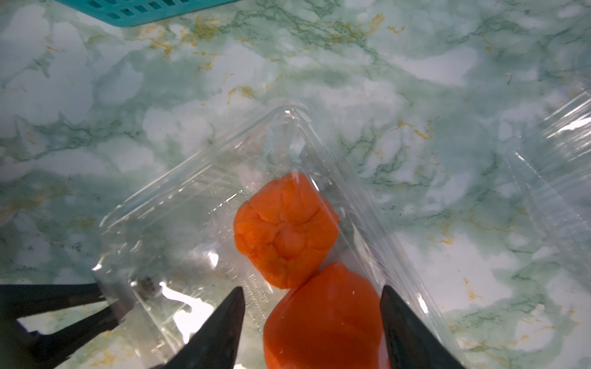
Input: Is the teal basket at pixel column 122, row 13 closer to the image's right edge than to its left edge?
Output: no
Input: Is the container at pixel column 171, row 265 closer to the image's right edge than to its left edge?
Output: no
